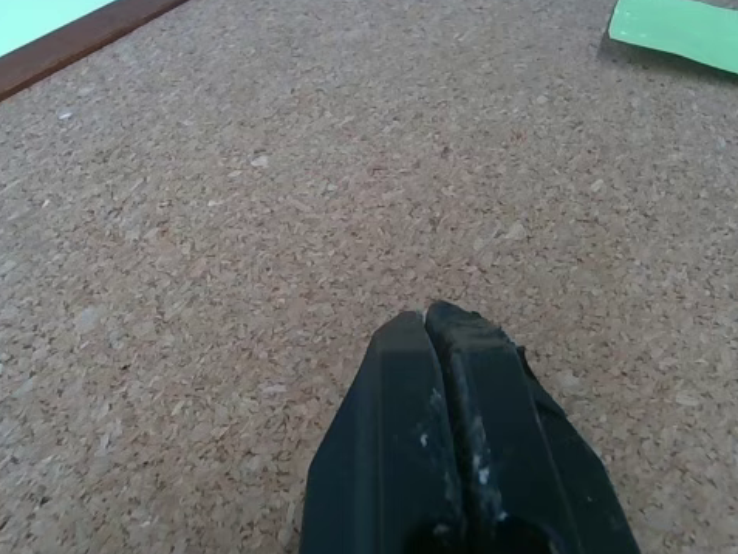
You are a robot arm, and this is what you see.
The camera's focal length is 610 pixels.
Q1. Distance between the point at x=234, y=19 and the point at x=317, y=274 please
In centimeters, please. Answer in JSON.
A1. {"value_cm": 11.7}

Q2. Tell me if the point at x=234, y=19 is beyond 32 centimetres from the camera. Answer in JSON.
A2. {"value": false}

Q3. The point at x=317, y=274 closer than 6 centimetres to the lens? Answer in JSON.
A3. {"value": false}

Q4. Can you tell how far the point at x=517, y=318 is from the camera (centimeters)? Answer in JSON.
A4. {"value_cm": 10.9}

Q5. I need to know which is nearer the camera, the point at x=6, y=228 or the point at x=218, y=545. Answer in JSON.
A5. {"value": "point at x=218, y=545"}

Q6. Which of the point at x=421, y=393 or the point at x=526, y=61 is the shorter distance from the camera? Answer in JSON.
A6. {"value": "point at x=421, y=393"}

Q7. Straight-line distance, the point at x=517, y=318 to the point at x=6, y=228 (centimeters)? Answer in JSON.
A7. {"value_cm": 10.9}

